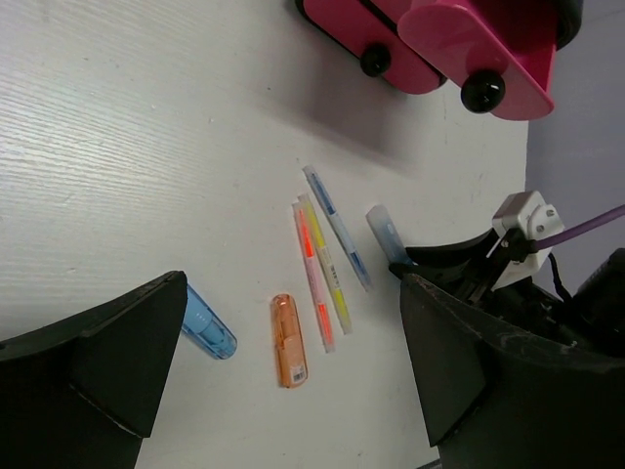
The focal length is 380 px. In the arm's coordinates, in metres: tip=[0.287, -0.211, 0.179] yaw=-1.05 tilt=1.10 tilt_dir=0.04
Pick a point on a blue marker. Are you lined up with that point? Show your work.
Blue marker: pixel (315, 183)
Where the gripper would land if lowered straight down: (144, 266)
Error right in the image ~ 0.156 m
Error up in the image ~ 0.077 m
Image right, in the arm's axes = (cos(yaw), sin(yaw)) = (cos(-1.05), sin(-1.05)) = (0.498, -0.867)
Image up, in the arm's axes = (-sin(yaw), cos(yaw)) = (0.867, 0.498)
Move = error right * image right + error up * image up = 0.156 * (0.498, -0.867) + 0.077 * (0.867, 0.498) = (0.144, -0.097) m
Target = tip + move = (0.287, -0.211) + (0.144, -0.097) = (0.431, -0.308) m
Distance to move = sqrt(0.144**2 + (-0.097)**2) = 0.174 m
Lined up (within 0.02 m)? 0.174 >= 0.02, so no
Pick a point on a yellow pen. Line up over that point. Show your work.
Yellow pen: pixel (322, 249)
Where the gripper would land if lowered straight down: (144, 266)
Error right in the image ~ 0.164 m
Error up in the image ~ 0.012 m
Image right, in the arm's axes = (cos(yaw), sin(yaw)) = (cos(-1.05), sin(-1.05)) = (0.498, -0.867)
Image up, in the arm's axes = (-sin(yaw), cos(yaw)) = (0.867, 0.498)
Move = error right * image right + error up * image up = 0.164 * (0.498, -0.867) + 0.012 * (0.867, 0.498) = (0.092, -0.136) m
Target = tip + move = (0.287, -0.211) + (0.092, -0.136) = (0.379, -0.347) m
Distance to move = sqrt(0.092**2 + (-0.136)**2) = 0.164 m
Already lined up (within 0.02 m)? 0.164 >= 0.02, so no
